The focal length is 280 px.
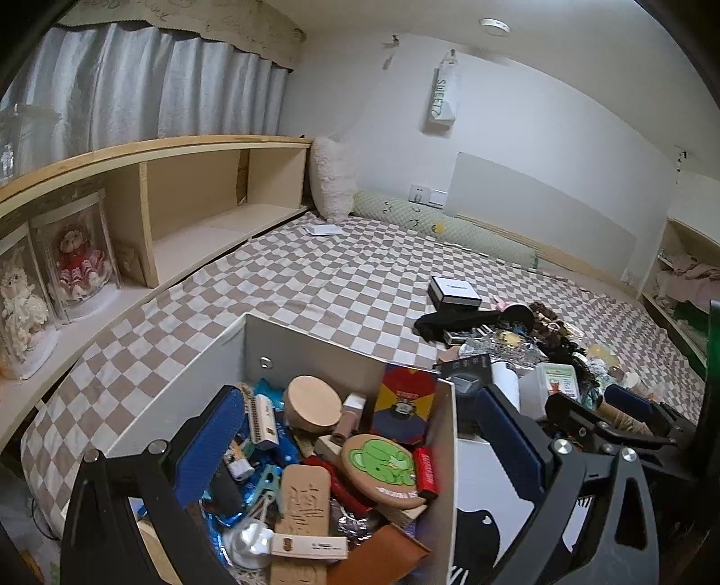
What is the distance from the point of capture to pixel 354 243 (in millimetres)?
900

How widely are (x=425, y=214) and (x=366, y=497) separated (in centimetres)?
113.9

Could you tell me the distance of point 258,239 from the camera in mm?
745

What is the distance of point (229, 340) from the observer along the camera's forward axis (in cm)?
29.0

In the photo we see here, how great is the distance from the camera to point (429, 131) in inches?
40.63

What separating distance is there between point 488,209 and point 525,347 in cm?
88.0

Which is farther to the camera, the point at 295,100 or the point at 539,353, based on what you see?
the point at 295,100

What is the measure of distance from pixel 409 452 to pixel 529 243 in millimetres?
1275

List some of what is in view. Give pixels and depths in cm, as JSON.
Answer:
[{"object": "white box", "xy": [315, 342], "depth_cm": 31.1}, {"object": "green coaster", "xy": [383, 464], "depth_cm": 23.1}, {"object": "round wooden lid", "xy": [313, 402], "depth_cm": 28.5}]

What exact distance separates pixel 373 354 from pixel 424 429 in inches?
8.99

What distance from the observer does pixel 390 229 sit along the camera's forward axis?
3.576 feet

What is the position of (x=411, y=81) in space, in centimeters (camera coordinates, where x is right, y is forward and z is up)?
(24.4, 91.6, 102.6)

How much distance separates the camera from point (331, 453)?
23.9 centimetres

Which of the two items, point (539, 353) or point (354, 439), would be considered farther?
point (539, 353)

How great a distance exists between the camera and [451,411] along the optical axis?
262 millimetres

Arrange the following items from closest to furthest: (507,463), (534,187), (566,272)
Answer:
(507,463) < (534,187) < (566,272)

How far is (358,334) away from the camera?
1.753 feet

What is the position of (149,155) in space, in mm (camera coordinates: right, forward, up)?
(-350, 312, 259)
